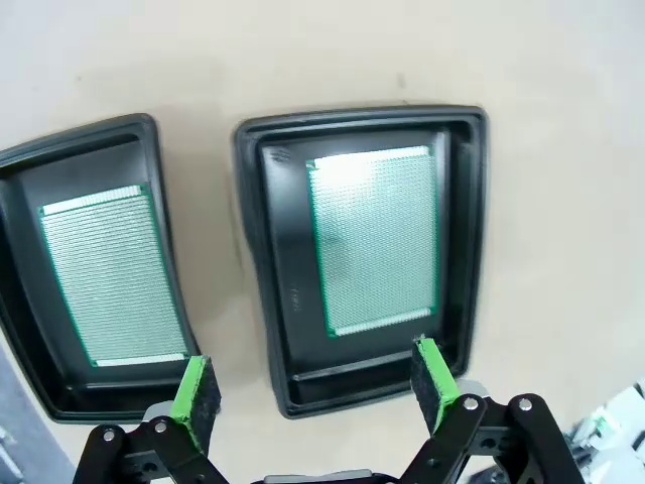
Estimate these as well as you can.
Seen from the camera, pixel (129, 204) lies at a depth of 19 cm.
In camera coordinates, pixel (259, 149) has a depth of 18 cm.
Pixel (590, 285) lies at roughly 29 cm from the camera.
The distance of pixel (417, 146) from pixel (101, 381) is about 27 cm.
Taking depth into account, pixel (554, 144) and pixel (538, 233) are 7 cm apart.
